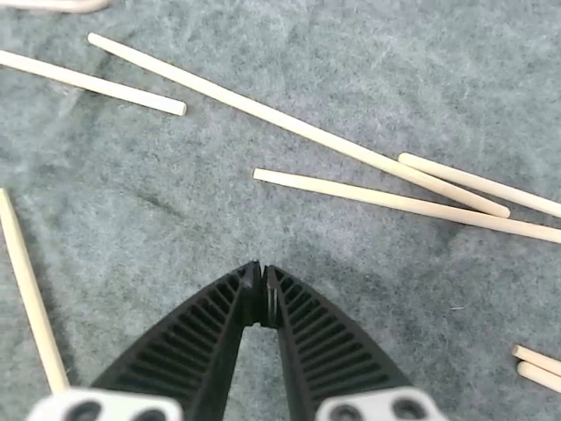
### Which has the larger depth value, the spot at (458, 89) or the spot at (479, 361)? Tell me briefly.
the spot at (458, 89)

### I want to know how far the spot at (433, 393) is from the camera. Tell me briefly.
Approximately 0.148 metres.

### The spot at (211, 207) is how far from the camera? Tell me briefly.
Somewhere near 0.163 metres.

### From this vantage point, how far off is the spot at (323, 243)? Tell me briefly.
That's 0.161 metres.

